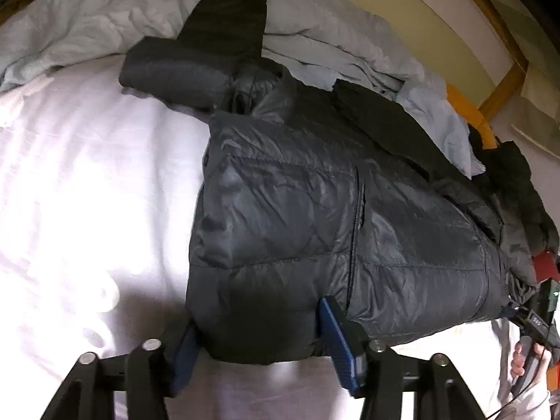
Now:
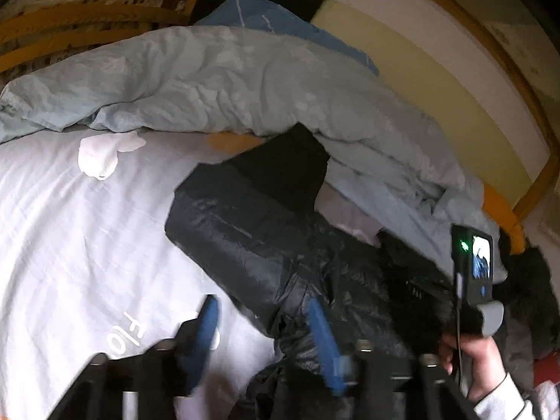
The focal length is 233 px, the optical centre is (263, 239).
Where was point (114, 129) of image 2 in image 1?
[22, 81]
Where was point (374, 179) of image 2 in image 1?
[324, 68]
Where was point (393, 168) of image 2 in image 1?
[342, 57]
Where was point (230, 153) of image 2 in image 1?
hidden
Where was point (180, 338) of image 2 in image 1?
on the gripper
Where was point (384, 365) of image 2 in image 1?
on the gripper
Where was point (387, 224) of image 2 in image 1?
hidden
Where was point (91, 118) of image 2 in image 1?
out of view
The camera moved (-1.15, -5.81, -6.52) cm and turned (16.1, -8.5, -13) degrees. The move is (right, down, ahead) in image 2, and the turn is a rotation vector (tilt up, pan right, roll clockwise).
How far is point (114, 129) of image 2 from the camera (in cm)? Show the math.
Same point in image 1: (22, 81)
Lens distortion: too large to triangulate
Estimated depth: about 29.5 cm
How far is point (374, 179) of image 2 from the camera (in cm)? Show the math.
Same point in image 1: (324, 68)
Lens distortion: too large to triangulate
Estimated depth: about 49.9 cm
